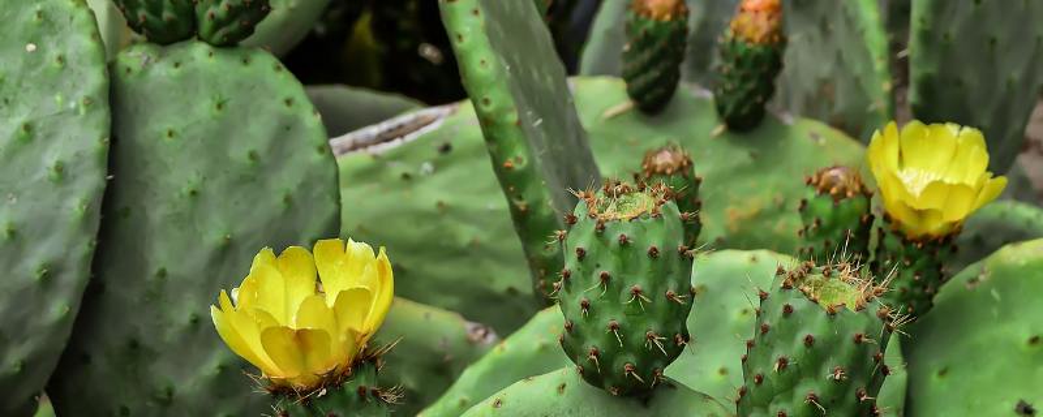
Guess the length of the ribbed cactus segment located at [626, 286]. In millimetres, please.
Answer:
The object referred to as the ribbed cactus segment located at [626, 286] is roughly 70 millimetres long.
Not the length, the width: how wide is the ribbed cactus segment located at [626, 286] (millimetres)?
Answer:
Width-wise, the ribbed cactus segment located at [626, 286] comes in at 46 millimetres.
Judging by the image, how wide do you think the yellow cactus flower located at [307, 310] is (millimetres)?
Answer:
To grasp the yellow cactus flower located at [307, 310], the gripper must open about 60 millimetres.
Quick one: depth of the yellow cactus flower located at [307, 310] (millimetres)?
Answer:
In this image, the depth of the yellow cactus flower located at [307, 310] is roughly 548 millimetres.
